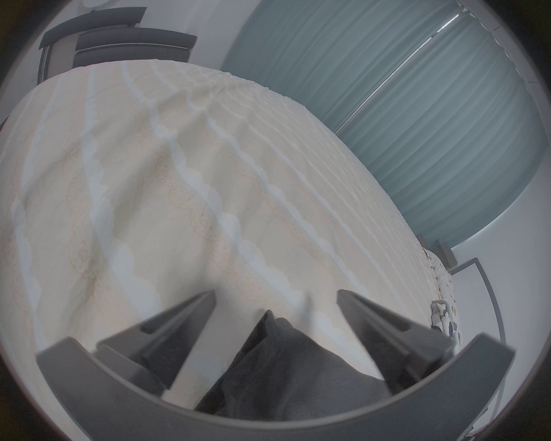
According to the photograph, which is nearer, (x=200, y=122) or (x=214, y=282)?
(x=214, y=282)

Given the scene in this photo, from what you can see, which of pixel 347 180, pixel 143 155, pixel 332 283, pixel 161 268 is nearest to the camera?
pixel 161 268

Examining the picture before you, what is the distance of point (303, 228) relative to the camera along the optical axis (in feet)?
0.553

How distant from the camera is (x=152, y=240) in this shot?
0.077 meters

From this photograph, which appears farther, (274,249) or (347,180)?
(347,180)

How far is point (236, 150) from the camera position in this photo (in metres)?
0.171

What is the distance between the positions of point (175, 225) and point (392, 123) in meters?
1.509

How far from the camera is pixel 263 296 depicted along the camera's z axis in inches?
4.04

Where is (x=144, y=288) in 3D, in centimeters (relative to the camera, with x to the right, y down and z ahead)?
(-7.3, 3.8, 6.2)

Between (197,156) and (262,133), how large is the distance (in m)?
0.152

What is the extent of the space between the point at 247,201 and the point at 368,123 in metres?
1.404

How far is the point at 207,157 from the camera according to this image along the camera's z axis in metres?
0.139

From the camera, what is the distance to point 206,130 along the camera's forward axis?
161mm

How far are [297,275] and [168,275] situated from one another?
0.102 m

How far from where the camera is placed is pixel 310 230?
17.2cm

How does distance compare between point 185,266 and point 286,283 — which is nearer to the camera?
point 185,266

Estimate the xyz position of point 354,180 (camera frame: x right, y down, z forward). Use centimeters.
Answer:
(25.7, -13.1, 43.4)

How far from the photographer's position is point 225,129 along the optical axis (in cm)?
18.6

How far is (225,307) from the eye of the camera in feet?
0.276

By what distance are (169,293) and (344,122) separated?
1.497 meters

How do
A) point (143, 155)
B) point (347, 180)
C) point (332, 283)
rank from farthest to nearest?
point (347, 180), point (332, 283), point (143, 155)

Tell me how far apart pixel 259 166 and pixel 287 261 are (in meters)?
0.122

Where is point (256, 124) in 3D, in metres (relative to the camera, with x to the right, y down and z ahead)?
(-0.035, -0.186, 0.254)
